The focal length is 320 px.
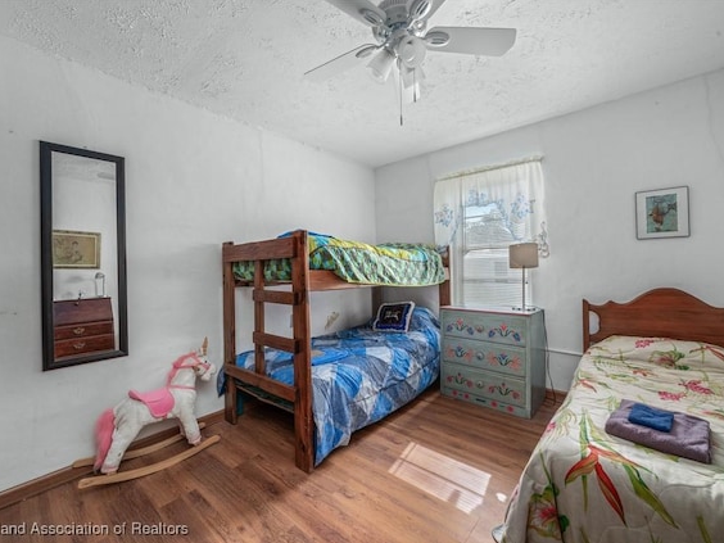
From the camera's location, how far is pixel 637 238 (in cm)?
242

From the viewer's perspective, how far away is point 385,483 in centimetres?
177

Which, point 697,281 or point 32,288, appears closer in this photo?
point 32,288

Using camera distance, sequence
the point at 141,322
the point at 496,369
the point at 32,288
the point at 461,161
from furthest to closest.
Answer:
1. the point at 461,161
2. the point at 496,369
3. the point at 141,322
4. the point at 32,288

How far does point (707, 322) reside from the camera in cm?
214

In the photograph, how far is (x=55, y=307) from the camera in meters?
1.83

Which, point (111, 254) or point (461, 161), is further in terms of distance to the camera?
point (461, 161)

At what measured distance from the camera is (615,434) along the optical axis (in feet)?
3.94

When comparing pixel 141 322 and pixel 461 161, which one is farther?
pixel 461 161

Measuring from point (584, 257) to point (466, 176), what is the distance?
52.9 inches

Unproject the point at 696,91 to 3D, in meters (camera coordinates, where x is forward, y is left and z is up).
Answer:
(2.19, -2.36, 1.27)

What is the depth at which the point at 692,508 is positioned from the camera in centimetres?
89

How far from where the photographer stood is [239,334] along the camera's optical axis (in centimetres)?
266

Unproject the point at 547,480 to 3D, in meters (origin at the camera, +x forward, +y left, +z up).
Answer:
(1.11, -0.65, -0.73)

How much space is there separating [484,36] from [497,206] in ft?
6.46

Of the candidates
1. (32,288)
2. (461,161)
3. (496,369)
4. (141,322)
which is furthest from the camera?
(461,161)

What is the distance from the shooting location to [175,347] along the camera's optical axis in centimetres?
233

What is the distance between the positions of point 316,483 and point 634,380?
1.89 metres

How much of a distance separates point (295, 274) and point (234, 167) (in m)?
1.35

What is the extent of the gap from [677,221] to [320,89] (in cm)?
277

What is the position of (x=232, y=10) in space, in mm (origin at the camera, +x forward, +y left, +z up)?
(1603, 648, 1315)

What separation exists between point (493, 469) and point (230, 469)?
1.58 meters

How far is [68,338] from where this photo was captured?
6.15ft
